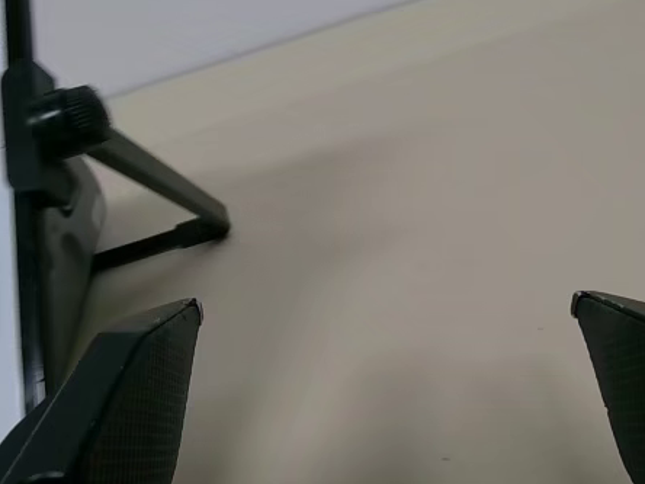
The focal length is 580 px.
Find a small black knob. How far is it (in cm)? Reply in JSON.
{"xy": [67, 121], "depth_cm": 11.9}
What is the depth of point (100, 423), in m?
0.063
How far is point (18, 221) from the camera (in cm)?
12.0
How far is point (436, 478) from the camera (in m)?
0.142
